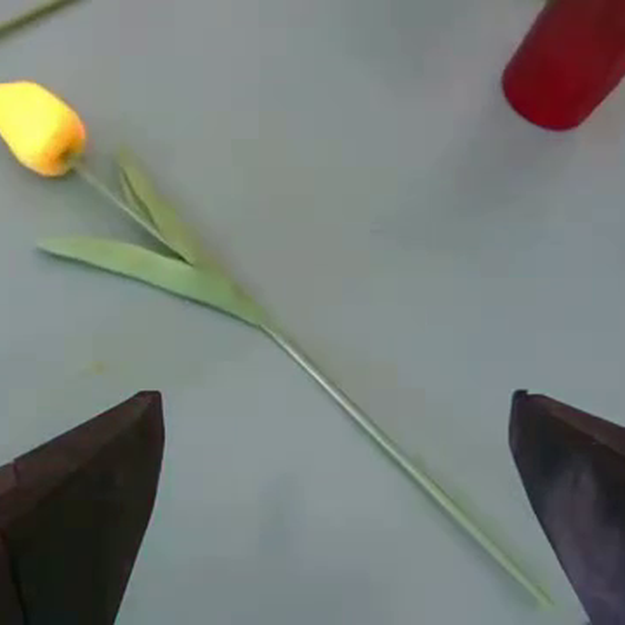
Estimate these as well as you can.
If the two vertical halves of the frame changed places, would the red vase be found to the left of the centre line?

yes

Would the red vase have to move rightward in the image to sit directly above or below the yellow tulip-like flower at column 40, row 129?

no

